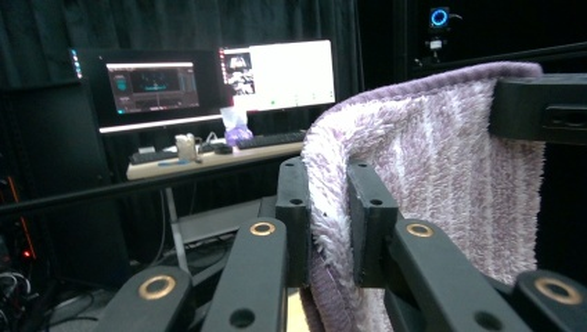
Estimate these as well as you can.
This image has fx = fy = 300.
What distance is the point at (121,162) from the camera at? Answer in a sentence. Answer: The distance between the camera and the point at (121,162) comes out to 1.76 m.
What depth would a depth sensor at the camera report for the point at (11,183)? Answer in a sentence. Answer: Measured from the camera, the point at (11,183) is 1.49 m away.
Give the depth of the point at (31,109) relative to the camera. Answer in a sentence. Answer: The camera depth at the point at (31,109) is 1.41 m.
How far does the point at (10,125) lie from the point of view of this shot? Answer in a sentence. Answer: The distance between the camera and the point at (10,125) comes out to 1.47 m.
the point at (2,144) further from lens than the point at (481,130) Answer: yes
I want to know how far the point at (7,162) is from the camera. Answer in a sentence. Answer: The depth of the point at (7,162) is 1.48 m.
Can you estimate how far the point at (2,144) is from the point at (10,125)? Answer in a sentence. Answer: A string stretched from the point at (10,125) to the point at (2,144) would measure 0.10 m.
